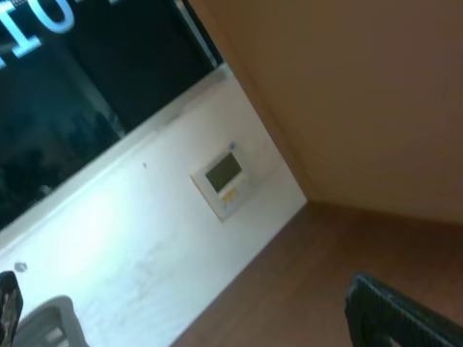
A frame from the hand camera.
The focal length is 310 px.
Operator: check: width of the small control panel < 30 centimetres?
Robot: yes
